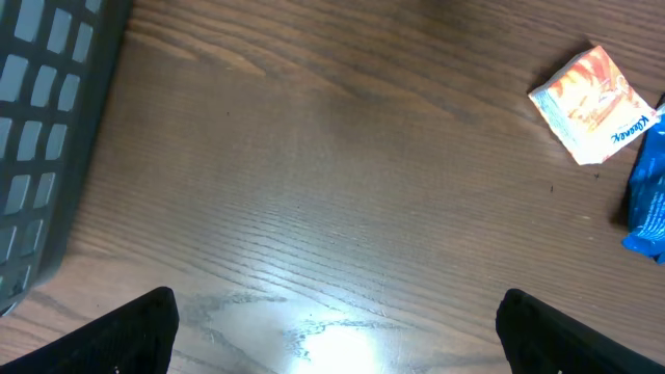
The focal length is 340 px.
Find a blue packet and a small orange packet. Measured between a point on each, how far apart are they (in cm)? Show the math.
Blue packet: pixel (645, 239), depth ≈ 27.5 cm
Small orange packet: pixel (596, 113), depth ≈ 25.0 cm
Offset in the image plane ≈ 11.5 cm
Depth offset = 27.5 - 25.0 = 2.5 cm
Distance = √(offset in the image plane² + depth offset²) = √(11.5² + 2.5²) = 11.8 cm
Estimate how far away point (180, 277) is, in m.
0.300
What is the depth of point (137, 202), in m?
0.296
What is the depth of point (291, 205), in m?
0.292
